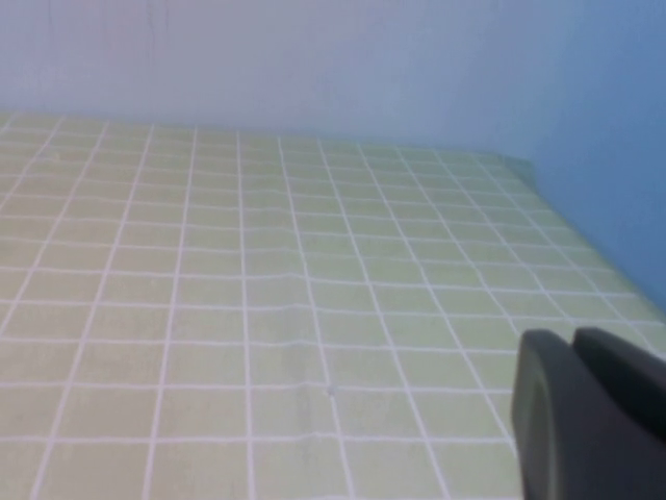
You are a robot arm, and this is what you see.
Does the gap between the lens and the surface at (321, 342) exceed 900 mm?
No
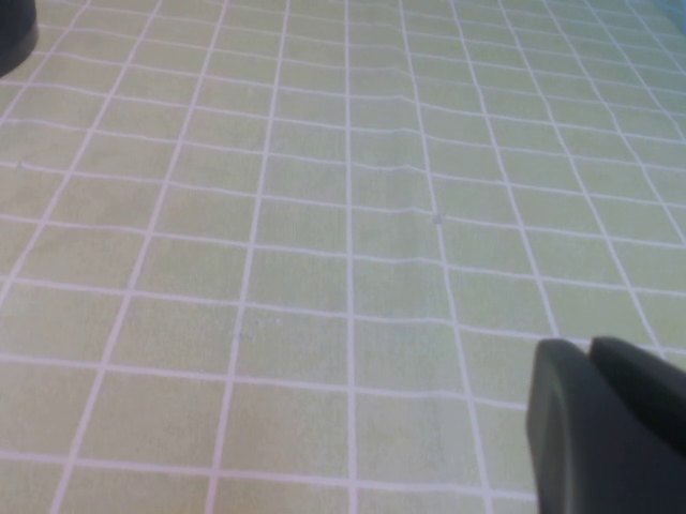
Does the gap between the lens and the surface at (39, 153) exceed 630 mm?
No
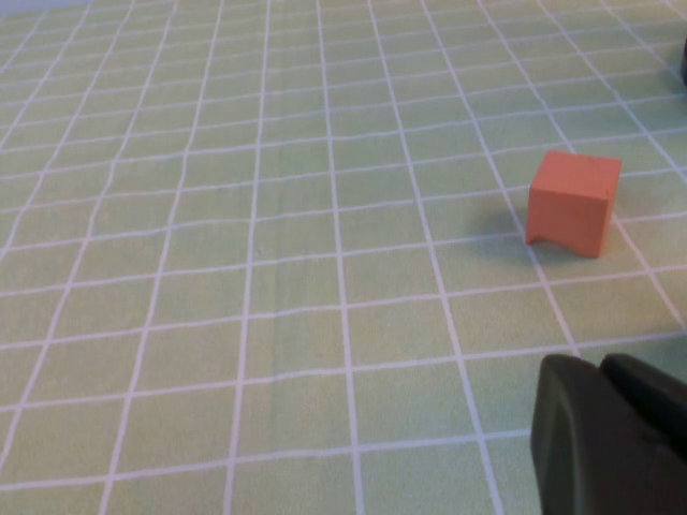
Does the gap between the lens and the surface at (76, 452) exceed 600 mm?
No
